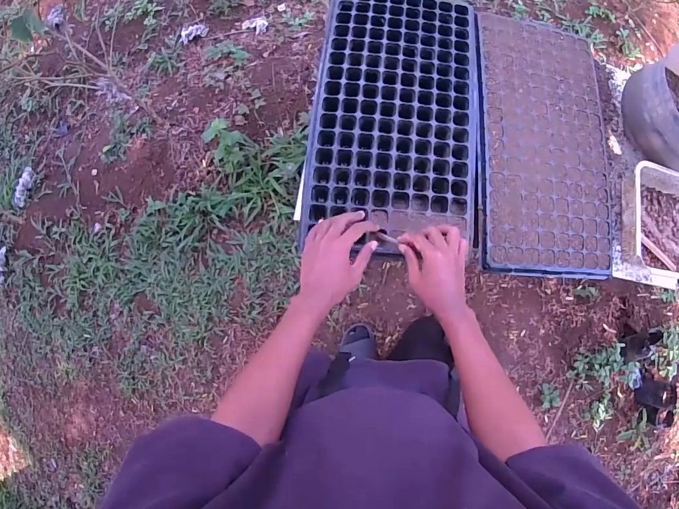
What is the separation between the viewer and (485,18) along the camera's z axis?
0.679 metres

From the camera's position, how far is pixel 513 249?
2.070ft

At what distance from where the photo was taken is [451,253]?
0.537m

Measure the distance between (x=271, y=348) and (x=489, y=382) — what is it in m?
0.249

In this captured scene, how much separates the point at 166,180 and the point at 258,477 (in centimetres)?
139.2

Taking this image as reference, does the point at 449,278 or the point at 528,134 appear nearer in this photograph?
the point at 449,278

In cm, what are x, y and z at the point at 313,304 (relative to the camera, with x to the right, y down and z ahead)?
(-3.2, 6.2, 50.2)

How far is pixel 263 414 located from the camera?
37.3 centimetres

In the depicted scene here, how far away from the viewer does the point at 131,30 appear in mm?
1549

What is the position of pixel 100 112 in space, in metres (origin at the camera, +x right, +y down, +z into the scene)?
(-1.158, -0.690, 1.606)

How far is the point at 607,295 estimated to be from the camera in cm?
130.5

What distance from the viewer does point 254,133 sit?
4.728 ft

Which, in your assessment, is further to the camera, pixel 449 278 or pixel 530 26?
pixel 530 26

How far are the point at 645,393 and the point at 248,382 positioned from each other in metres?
1.594

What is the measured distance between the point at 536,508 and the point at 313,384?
32.1 cm

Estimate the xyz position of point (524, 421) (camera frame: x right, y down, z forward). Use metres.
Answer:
(0.196, 0.179, 0.375)

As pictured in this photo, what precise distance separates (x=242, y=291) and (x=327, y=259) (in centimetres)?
96.6

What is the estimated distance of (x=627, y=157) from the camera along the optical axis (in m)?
0.692

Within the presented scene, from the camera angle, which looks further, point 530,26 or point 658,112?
point 530,26

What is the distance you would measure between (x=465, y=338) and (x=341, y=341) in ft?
3.005

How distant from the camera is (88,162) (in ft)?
4.793
